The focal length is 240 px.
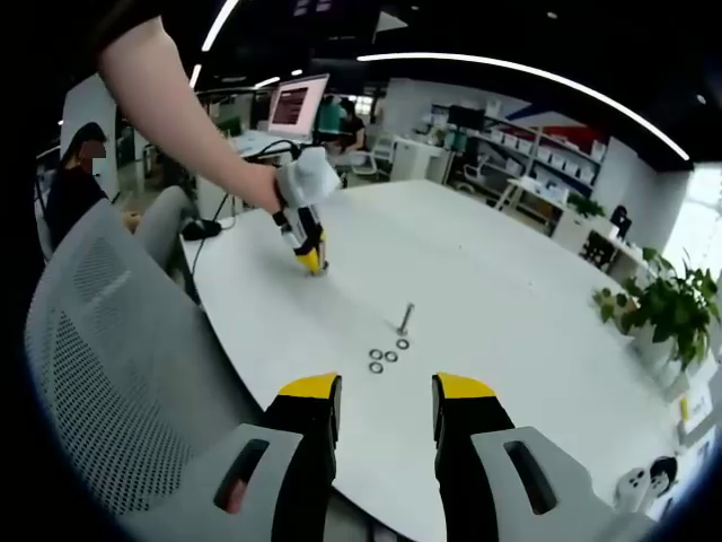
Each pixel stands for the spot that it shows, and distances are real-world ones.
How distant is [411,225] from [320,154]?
1.446 ft

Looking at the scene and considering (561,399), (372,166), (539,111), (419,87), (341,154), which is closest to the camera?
(561,399)

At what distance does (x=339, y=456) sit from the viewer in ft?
0.625

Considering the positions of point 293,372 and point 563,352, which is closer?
point 293,372

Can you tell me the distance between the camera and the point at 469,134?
4303 mm

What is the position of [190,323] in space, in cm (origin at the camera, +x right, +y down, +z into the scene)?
(-27.2, 7.8, 26.0)

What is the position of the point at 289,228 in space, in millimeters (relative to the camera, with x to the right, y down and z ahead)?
(-130, -60, 332)

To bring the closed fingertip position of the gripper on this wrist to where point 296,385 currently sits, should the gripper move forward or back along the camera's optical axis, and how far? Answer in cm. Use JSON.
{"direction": "back", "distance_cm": 3.9}

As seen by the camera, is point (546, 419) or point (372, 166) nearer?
point (546, 419)

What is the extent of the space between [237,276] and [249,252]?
0.081 meters

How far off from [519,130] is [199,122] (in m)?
5.429

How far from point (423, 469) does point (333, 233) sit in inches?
20.18

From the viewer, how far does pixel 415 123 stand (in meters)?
4.983

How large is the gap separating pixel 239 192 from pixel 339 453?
0.344 metres

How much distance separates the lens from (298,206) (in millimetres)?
309

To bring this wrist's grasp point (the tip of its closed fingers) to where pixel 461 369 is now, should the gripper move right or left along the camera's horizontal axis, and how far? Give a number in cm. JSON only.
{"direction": "right", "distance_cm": 11.0}

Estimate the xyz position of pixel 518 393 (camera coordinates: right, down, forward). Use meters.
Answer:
(0.209, 0.184, 0.275)

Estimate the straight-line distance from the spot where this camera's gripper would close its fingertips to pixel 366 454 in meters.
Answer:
0.159

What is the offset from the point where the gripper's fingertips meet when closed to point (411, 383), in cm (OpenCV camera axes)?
(3.2, 9.1, 15.4)

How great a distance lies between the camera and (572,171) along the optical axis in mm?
3144

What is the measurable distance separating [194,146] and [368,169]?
2.446 meters

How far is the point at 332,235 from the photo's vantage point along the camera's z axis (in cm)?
56.0

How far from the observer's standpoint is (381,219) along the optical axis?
678mm

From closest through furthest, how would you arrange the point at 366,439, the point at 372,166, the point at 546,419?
the point at 366,439
the point at 546,419
the point at 372,166

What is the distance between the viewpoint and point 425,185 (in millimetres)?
1129

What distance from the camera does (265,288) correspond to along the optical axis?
377 millimetres
